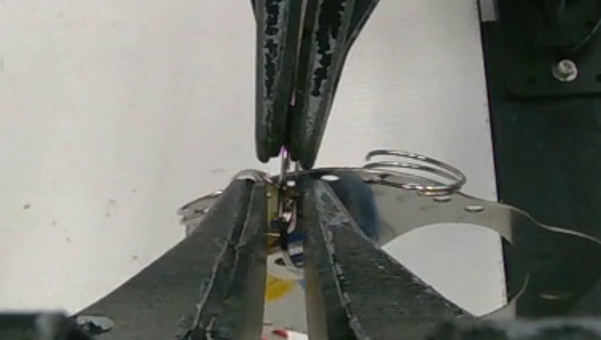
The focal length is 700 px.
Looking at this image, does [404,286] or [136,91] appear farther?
[136,91]

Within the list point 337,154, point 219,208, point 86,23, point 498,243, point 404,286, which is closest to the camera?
point 404,286

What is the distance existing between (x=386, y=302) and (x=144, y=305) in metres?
0.028

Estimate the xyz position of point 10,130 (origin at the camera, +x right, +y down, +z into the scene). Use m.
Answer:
(-0.203, -0.028, 0.479)

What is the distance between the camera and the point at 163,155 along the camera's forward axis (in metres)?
0.451

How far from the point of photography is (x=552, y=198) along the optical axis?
0.399 meters

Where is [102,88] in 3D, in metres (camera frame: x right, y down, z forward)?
(-0.139, -0.057, 0.482)

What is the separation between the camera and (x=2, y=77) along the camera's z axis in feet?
1.645

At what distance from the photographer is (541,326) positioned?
3.5cm

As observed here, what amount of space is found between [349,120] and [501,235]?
4.57 inches

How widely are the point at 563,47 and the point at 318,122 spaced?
0.343 m

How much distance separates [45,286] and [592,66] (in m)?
0.361

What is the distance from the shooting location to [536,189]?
0.403 metres

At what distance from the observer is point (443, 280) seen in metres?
0.390

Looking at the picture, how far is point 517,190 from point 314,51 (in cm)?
30.2

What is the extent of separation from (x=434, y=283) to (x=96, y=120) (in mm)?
248

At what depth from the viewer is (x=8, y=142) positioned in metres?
0.475

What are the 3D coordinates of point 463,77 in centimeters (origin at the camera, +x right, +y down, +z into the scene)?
(10.4, -6.0, 44.3)

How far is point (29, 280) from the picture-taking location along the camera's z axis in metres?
0.426

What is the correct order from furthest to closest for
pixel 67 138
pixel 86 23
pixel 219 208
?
pixel 86 23 > pixel 67 138 > pixel 219 208

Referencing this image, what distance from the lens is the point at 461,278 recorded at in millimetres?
388

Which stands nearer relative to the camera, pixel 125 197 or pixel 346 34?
pixel 346 34

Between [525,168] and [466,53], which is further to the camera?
[466,53]
